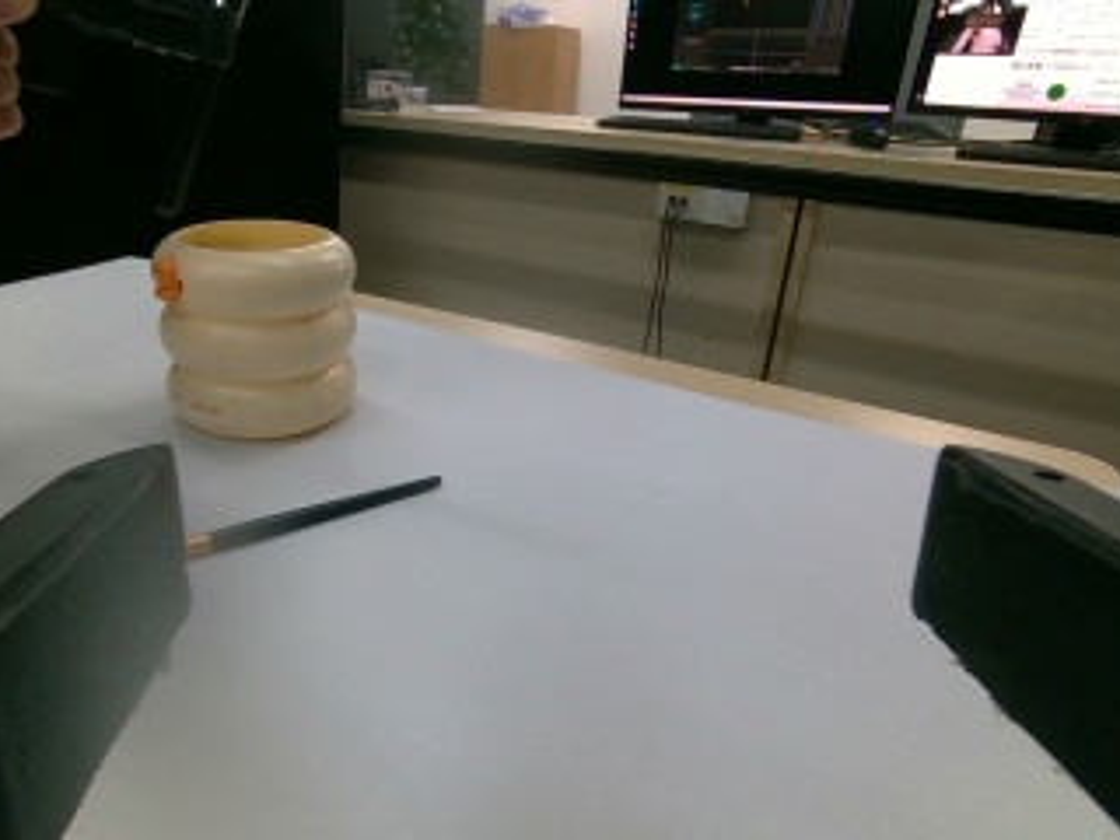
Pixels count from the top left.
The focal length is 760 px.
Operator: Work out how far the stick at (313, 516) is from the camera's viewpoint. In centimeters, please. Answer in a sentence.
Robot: From where the picture was taken, the stick at (313, 516) is about 33.2 cm away.
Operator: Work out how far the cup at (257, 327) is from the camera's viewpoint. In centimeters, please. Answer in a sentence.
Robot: From where the picture was taken, the cup at (257, 327) is about 36.9 cm away.
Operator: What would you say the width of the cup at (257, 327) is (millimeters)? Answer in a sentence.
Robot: Measured across, the cup at (257, 327) comes to 95 mm.
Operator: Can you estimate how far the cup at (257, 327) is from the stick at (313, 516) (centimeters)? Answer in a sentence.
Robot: The straight-line distance between the stick at (313, 516) and the cup at (257, 327) is 10.1 cm.
